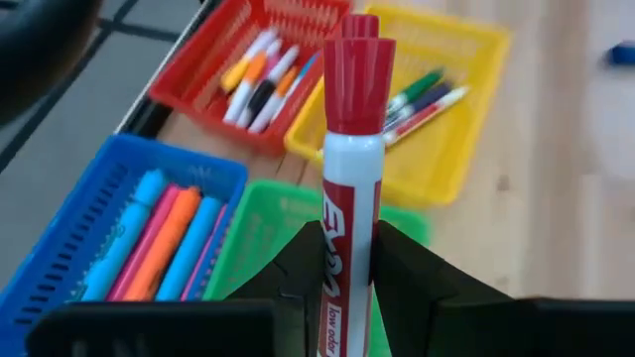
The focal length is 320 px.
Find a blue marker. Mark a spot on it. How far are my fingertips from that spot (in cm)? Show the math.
Where the fingertips would meet: pixel (349, 238), depth ≈ 11.0 cm
Blue marker: pixel (100, 278), depth ≈ 21.0 cm
Forward = object depth − fingertip depth = 21.0 − 11.0 = 10.0 cm
Right of the fingertips ≈ -15.5 cm
Down from the fingertips ≈ 4.5 cm
Total distance = √(forward² + right² + down²) = √(10.0² + (-15.5)² + 4.5²) = 19.0 cm
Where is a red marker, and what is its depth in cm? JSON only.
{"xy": [358, 54], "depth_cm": 6.8}
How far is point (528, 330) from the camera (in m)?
0.04
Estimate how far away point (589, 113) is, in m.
0.26
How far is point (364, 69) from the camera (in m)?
0.07
